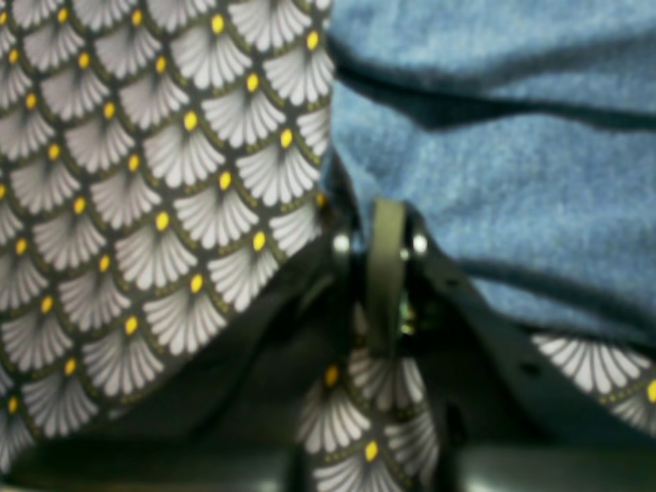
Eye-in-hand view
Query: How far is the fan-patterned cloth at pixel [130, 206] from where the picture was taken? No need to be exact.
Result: 16 cm.
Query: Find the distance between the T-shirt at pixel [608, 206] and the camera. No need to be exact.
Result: 11 cm.
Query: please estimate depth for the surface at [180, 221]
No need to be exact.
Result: 15 cm.
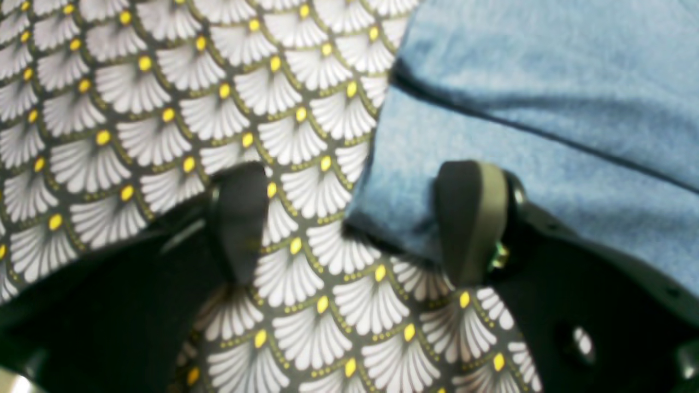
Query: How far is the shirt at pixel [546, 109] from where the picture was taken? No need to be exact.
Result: 15 cm.
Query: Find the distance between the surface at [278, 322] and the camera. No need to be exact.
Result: 12 cm.
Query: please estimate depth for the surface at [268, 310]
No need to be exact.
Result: 12 cm.
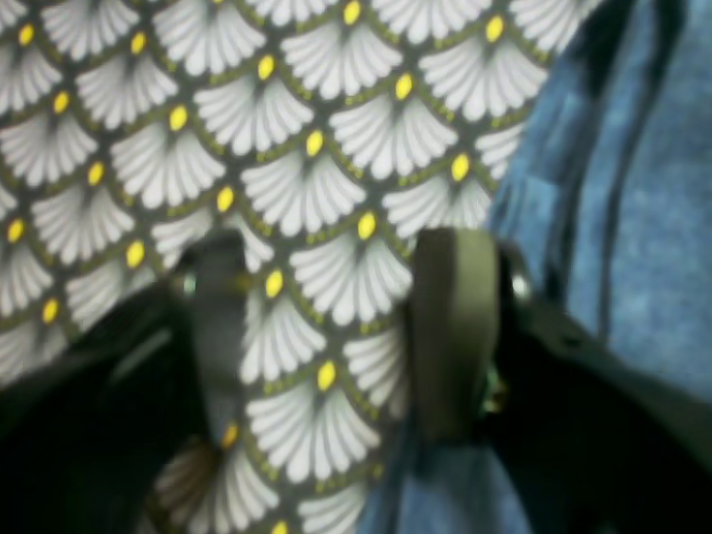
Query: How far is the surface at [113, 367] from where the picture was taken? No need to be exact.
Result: 7 cm.
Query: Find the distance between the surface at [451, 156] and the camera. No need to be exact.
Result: 14 cm.
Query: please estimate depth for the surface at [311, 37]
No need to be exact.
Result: 15 cm.
